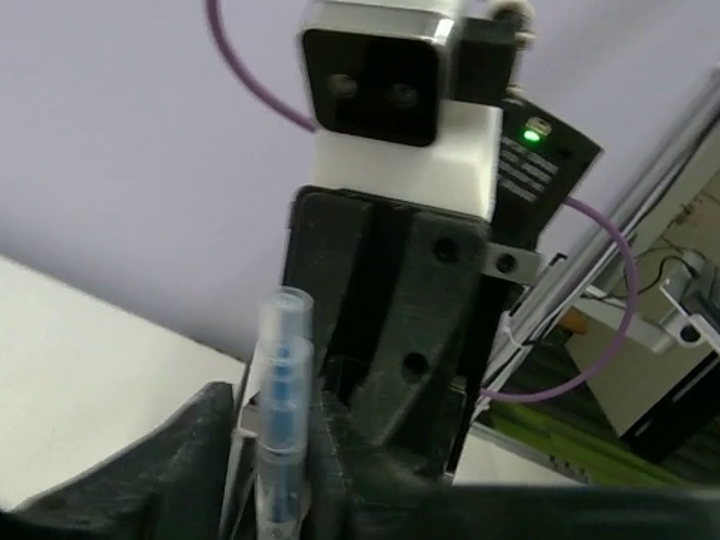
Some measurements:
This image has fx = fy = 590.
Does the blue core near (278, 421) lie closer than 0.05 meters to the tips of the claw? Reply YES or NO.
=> YES
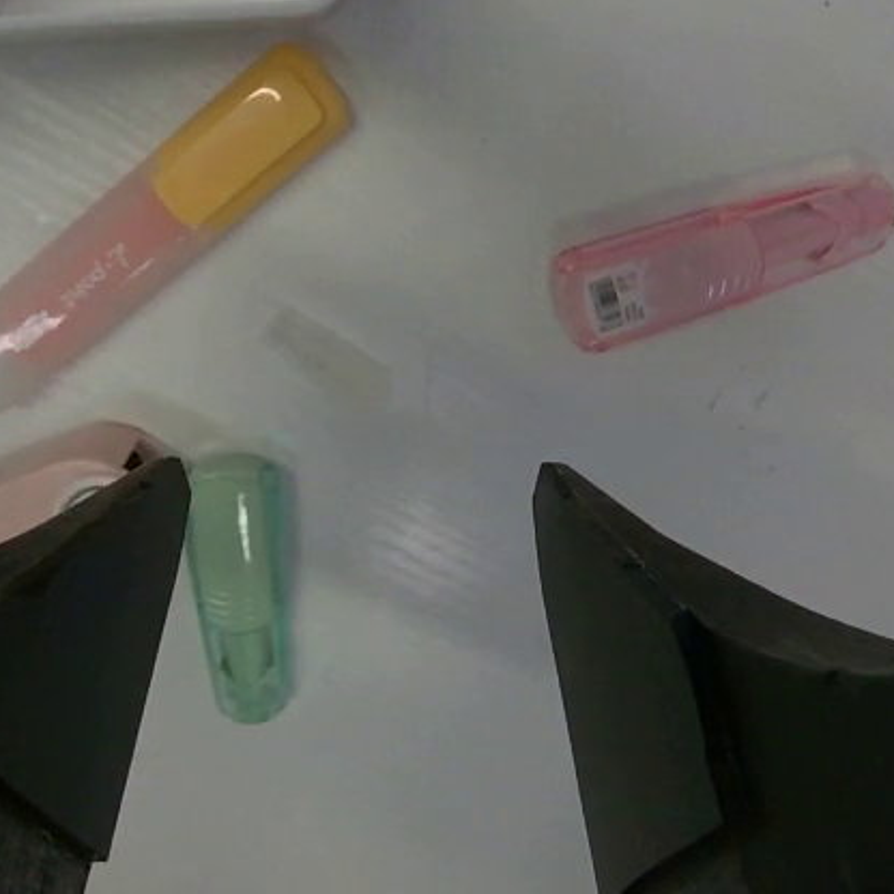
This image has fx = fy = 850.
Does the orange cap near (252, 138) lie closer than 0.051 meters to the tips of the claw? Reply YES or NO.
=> NO
